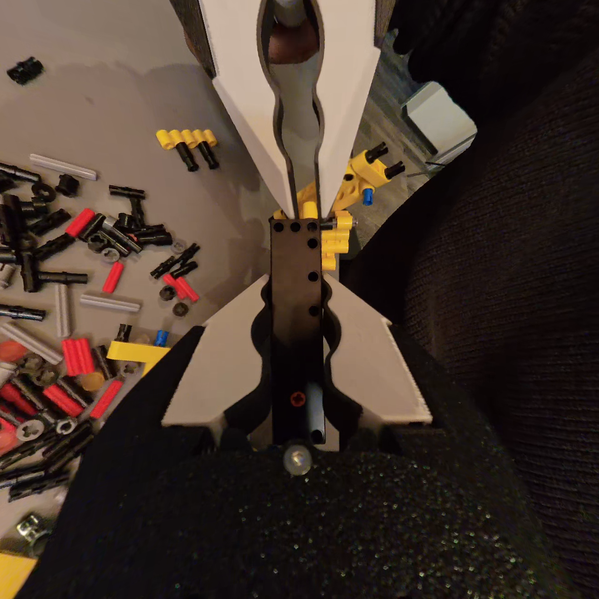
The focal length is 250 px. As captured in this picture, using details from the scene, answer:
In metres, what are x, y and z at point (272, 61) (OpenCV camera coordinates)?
(-0.017, -0.144, 0.152)

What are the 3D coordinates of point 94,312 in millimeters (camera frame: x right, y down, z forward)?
(-98, 6, 120)

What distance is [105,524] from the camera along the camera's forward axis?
1.70 inches

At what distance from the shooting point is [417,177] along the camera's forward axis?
2438mm

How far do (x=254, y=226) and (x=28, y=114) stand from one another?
0.402 feet

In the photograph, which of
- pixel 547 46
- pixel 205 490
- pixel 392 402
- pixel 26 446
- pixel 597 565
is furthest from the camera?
pixel 547 46

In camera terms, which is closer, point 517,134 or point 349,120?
point 349,120

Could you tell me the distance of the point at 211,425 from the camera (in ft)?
0.204

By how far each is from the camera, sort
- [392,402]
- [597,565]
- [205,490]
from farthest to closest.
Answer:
[597,565], [392,402], [205,490]

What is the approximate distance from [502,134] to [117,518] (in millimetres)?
332

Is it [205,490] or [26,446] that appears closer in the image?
[205,490]

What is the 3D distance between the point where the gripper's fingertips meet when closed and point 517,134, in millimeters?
226

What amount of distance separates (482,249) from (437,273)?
0.038m

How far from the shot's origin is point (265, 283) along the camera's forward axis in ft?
0.392

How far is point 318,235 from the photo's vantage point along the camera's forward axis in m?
0.120

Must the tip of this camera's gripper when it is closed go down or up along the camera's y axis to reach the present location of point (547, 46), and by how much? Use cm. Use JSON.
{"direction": "up", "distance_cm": 18.8}

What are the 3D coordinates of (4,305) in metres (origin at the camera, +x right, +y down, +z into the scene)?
(-0.117, 0.002, 0.099)

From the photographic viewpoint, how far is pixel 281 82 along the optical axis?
24.7 cm

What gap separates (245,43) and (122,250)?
4.15 inches

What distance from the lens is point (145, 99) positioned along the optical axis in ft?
0.519

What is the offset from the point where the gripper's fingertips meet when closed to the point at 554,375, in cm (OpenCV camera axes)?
(16.5, 6.4, 1.0)

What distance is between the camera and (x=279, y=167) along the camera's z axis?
0.110 meters

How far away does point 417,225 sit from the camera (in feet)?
0.842

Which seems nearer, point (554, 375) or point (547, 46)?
point (554, 375)

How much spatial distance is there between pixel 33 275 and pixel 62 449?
0.238 feet

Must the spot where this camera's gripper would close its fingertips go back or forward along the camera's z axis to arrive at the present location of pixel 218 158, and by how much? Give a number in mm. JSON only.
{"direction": "forward", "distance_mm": 30}

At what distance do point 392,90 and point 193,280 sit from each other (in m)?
3.297
